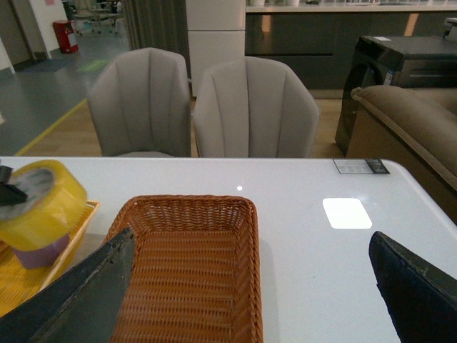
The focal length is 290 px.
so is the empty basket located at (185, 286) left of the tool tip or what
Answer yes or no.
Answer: Yes
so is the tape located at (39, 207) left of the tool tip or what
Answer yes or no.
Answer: Yes
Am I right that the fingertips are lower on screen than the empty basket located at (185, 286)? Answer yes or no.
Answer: No
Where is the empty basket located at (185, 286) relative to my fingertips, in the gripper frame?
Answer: 3.1 inches to the left, 12.3 inches down, 9.0 inches forward
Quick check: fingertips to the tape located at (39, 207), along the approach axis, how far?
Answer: 7.6 inches
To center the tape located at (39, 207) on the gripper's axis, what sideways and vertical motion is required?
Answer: 9.2 inches to the left, 5.2 inches down
